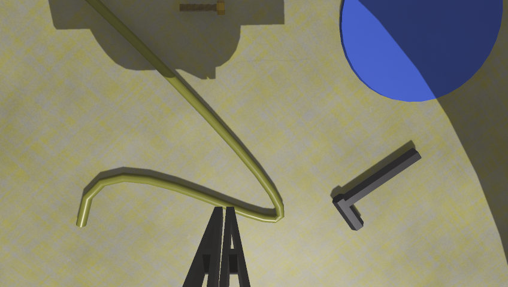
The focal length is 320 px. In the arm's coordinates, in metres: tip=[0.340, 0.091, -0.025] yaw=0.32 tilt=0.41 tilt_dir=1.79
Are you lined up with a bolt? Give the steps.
Bolt: at (204, 7)
Where the gripper would land: (228, 163)
Error right in the picture ≈ -0.012 m
Error up in the picture ≈ 0.086 m
Picture right, in the arm's axes = (cos(yaw), sin(yaw)) = (cos(0.32), sin(0.32)) = (0.949, 0.315)
Picture up, in the arm's axes = (-sin(yaw), cos(yaw)) = (-0.315, 0.949)
Move = error right · picture right + error up · picture up = -0.012 · (0.949, 0.315) + 0.086 · (-0.315, 0.949) = (-0.038, 0.078) m
Goal = tip + move = (0.340, 0.091) + (-0.038, 0.078) = (0.302, 0.169) m
Length of the move = √((-0.038)² + 0.078²) = 0.087 m
Lined up (within 0.02 m)? 0.087 ≥ 0.02, so no
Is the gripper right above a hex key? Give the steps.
Hex key: at (370, 186)
Where the gripper would land: (228, 163)
Error right in the picture ≈ 0.085 m
Error up in the picture ≈ -0.012 m
Picture right, in the arm's axes = (cos(yaw), sin(yaw)) = (cos(0.32), sin(0.32)) = (0.949, 0.315)
Picture up, in the arm's axes = (-sin(yaw), cos(yaw)) = (-0.315, 0.949)
Move = error right · picture right + error up · picture up = 0.085 · (0.949, 0.315) + (-0.012) · (-0.315, 0.949) = (0.084, 0.015) m
Goal = tip + move = (0.340, 0.091) + (0.084, 0.015) = (0.424, 0.106) m
Length of the move = √(0.084² + 0.015²) = 0.085 m
Lined up (within 0.02 m)? 0.085 ≥ 0.02, so no
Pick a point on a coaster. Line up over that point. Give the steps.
Coaster: at (417, 43)
Where the gripper would land: (228, 163)
Error right in the picture ≈ 0.106 m
Error up in the picture ≈ 0.070 m
Picture right, in the arm's axes = (cos(yaw), sin(yaw)) = (cos(0.32), sin(0.32)) = (0.949, 0.315)
Picture up, in the arm's axes = (-sin(yaw), cos(yaw)) = (-0.315, 0.949)
Move = error right · picture right + error up · picture up = 0.106 · (0.949, 0.315) + 0.070 · (-0.315, 0.949) = (0.079, 0.100) m
Goal = tip + move = (0.340, 0.091) + (0.079, 0.100) = (0.419, 0.191) m
Length of the move = √(0.079² + 0.100²) = 0.127 m
Lined up before the move (within 0.02 m)? 0.127 ≥ 0.02, so no
